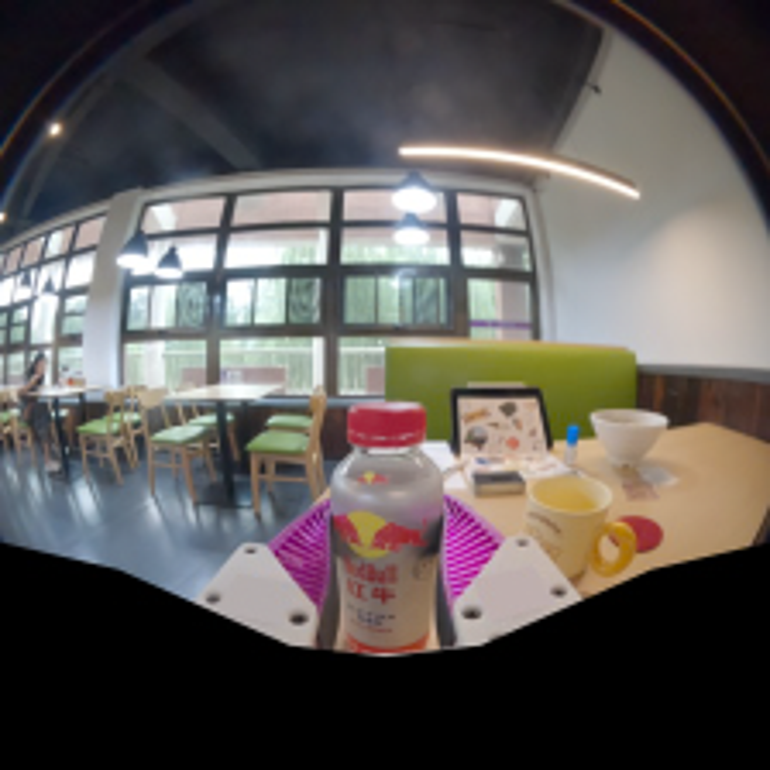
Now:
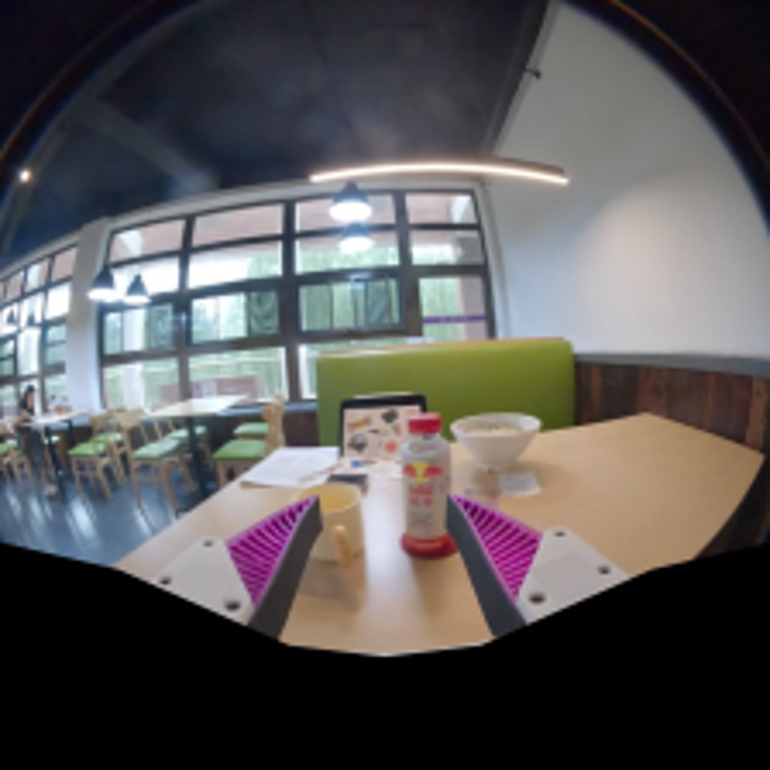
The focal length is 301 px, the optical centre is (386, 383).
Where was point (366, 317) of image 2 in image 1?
[412, 315]
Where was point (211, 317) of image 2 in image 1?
[247, 301]
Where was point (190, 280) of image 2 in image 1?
[227, 260]
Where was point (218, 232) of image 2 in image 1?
[260, 214]
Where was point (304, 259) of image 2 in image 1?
[348, 250]
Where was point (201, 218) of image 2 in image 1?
[243, 197]
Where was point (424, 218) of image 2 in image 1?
[474, 219]
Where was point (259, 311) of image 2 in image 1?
[298, 298]
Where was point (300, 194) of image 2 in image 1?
[351, 182]
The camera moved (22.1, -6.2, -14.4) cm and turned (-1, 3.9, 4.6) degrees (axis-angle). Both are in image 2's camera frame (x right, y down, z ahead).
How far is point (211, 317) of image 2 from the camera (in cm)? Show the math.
Same point in image 1: (247, 301)
Lens distortion: too large to triangulate
Depth: about 290.8 cm
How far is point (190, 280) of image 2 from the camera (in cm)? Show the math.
Same point in image 1: (227, 260)
Lens distortion: too large to triangulate
Depth: about 280.6 cm
